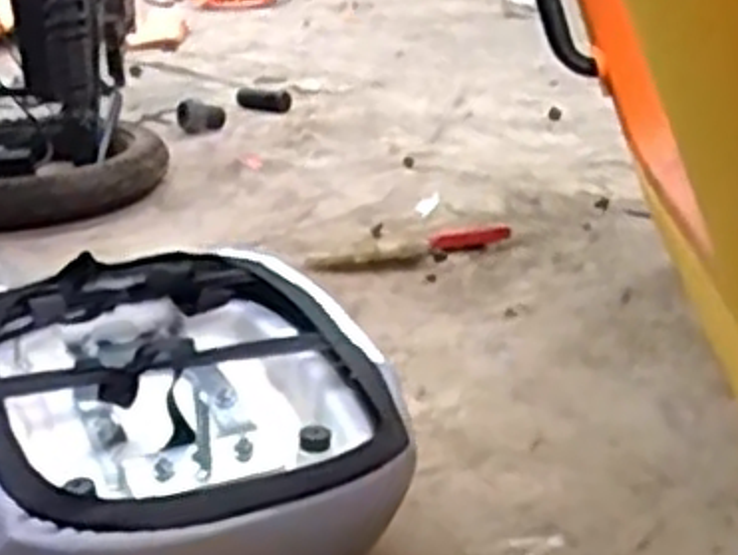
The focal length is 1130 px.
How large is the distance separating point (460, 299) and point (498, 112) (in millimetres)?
781

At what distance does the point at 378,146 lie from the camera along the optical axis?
1689mm

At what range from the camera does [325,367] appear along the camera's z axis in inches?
29.81

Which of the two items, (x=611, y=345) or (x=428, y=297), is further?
(x=428, y=297)

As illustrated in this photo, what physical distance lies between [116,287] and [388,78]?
3.827 feet

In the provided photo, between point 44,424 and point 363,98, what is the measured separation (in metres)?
1.186

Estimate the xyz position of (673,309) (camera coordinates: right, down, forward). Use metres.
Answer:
(0.285, 0.030, 1.045)

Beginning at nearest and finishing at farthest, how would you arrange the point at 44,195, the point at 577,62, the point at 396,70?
the point at 577,62, the point at 44,195, the point at 396,70

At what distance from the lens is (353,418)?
72.7 centimetres

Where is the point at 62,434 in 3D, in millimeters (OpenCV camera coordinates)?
(-200, 102, 753)

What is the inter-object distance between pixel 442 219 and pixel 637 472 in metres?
0.522

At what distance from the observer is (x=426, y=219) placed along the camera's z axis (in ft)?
4.123

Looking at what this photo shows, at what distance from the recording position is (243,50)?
2.167 meters

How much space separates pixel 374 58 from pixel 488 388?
4.181ft

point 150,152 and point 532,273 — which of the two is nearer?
point 532,273

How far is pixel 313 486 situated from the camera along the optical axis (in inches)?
24.67

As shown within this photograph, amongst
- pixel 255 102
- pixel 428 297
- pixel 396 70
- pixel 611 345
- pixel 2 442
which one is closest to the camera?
pixel 2 442

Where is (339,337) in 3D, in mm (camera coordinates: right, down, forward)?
(-20, 40, 769)

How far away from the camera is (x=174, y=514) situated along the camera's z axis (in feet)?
1.961

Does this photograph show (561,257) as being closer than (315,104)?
Yes

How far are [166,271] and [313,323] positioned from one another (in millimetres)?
128

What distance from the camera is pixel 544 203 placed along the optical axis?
4.376 feet

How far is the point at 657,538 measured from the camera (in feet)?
2.354
